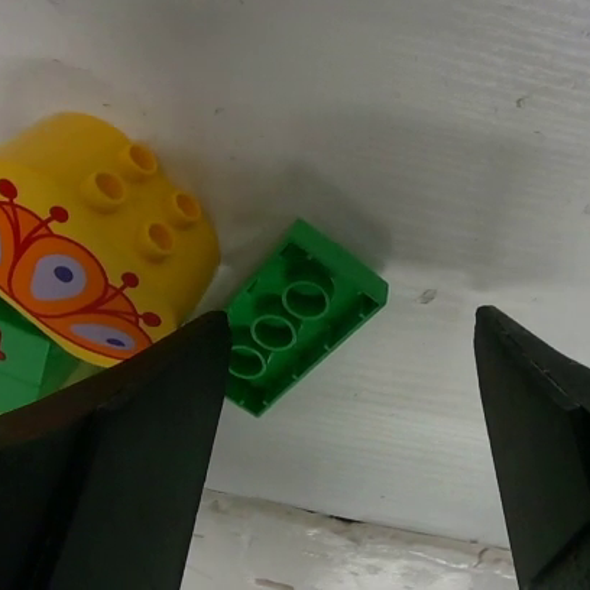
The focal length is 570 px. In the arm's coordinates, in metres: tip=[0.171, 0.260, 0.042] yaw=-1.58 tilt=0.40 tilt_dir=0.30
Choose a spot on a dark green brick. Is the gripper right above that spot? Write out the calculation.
Dark green brick: pixel (300, 315)
Spot straight below the gripper: (355, 307)
Error right in the image ≈ -0.015 m
Error up in the image ≈ -0.002 m
Image right, in the arm's axes = (cos(yaw), sin(yaw)) = (cos(-1.58), sin(-1.58)) = (-0.009, -1.000)
Image up, in the arm's axes = (-sin(yaw), cos(yaw)) = (1.000, -0.009)
Move = error right × image right + error up × image up = -0.015 × (-0.009, -1.000) + (-0.002) × (1.000, -0.009) = (-0.002, 0.015) m
Goal = tip + move = (0.171, 0.260) + (-0.002, 0.015) = (0.169, 0.275) m
Distance to move = √((-0.002)² + 0.015²) = 0.015 m
Lined up (within 0.02 m)? 0.015 < 0.02, so yes
